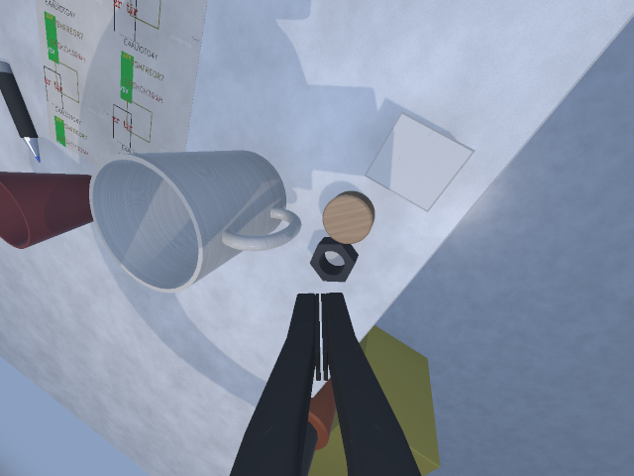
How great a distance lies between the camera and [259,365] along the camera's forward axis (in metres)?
0.343

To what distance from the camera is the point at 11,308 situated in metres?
0.563

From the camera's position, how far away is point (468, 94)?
167mm

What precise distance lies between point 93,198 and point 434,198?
0.228m

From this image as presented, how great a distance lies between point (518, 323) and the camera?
42.75 inches

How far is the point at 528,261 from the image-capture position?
3.242 ft

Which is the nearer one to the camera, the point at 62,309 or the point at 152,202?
the point at 152,202

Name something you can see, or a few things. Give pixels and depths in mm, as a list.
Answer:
- block (417,162): 163 mm
- cylinder (349,217): 200 mm
- nut (331,269): 239 mm
- cup (42,205): 254 mm
- mug (164,224): 209 mm
- marker (18,108): 302 mm

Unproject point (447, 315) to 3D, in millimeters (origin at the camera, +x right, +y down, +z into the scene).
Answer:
(642, 383, 1181)

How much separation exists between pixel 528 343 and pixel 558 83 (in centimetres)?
138.4

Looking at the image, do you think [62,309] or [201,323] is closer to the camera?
[201,323]

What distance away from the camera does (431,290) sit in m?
1.161

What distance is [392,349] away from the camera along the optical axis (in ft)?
4.053

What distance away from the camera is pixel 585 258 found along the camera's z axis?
92.3cm

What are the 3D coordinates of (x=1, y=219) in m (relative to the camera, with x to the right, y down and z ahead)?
(-0.363, -0.021, 0.276)

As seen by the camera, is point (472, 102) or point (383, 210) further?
point (383, 210)

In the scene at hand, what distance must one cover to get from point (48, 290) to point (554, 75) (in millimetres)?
776

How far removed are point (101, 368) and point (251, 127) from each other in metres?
0.629
